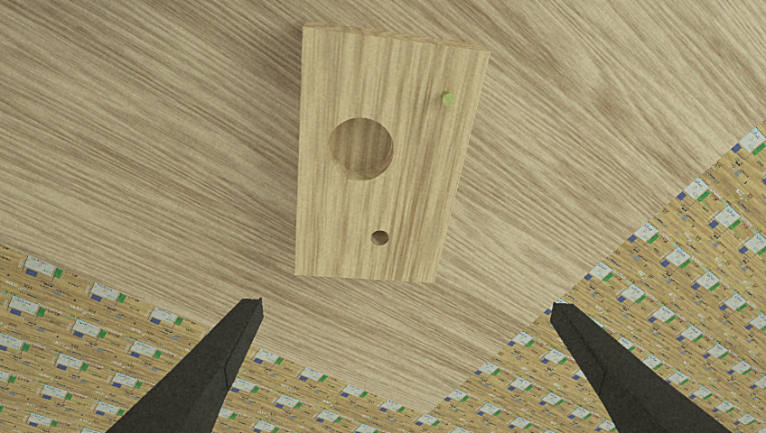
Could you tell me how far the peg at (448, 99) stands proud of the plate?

7mm.

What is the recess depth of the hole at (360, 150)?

17mm.

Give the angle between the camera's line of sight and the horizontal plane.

60°.

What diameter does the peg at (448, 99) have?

7mm.

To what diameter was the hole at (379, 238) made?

13mm.

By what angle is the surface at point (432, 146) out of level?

0°.

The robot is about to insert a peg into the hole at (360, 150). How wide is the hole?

42mm.

